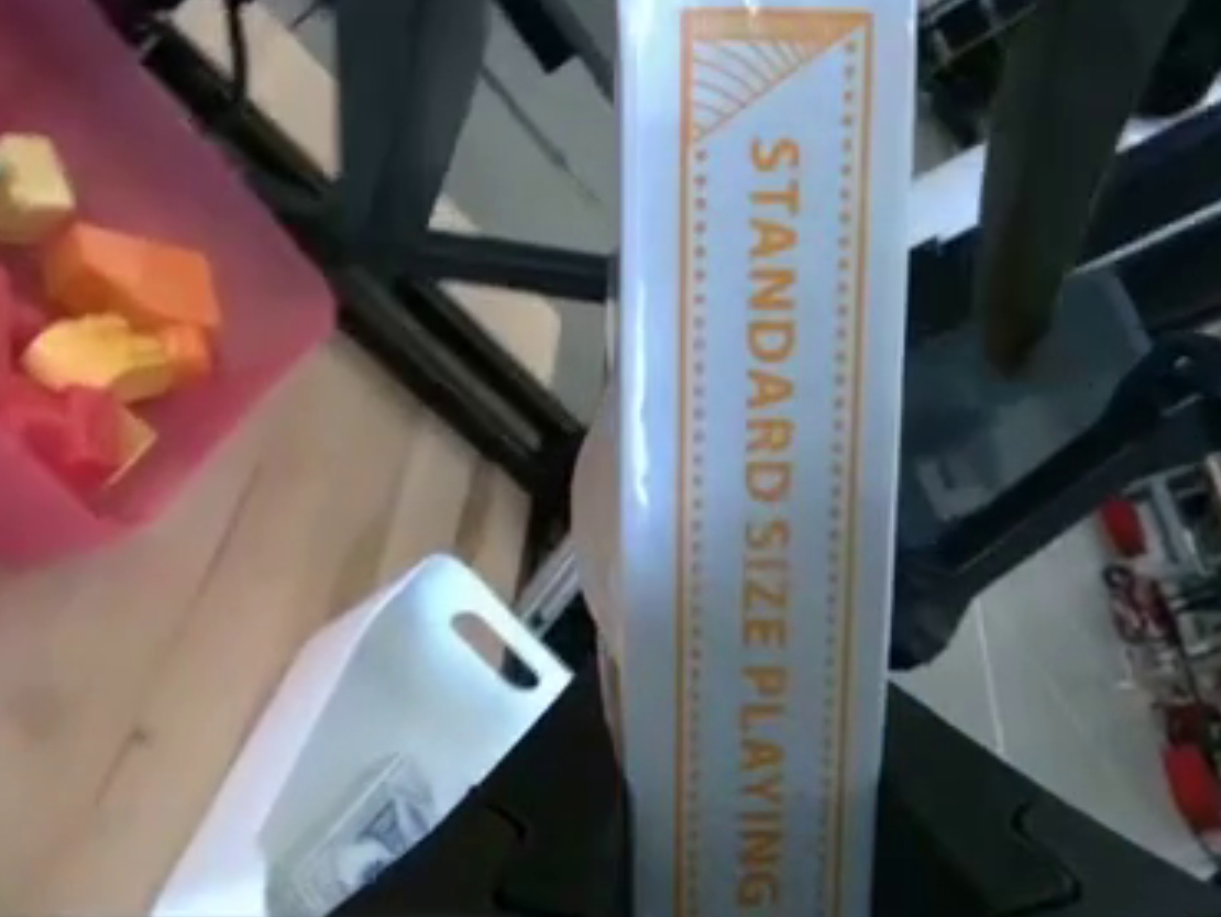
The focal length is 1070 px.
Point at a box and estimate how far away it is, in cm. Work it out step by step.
Location: (763, 44)
Opposite edges: (623, 526), (894, 528)
Span in pixels = √((894 - 623)² + (528 - 526)²) = 271 px
Actual span ≈ 1.8 cm
Depth = focal length × actual span / span in pixels = 1070 × 1.8 / 271 = 7.1 cm
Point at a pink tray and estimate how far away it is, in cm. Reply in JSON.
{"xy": [1, 51], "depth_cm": 47.2}
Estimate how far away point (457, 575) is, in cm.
48.4
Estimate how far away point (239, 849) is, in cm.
37.4
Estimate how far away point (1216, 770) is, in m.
4.726
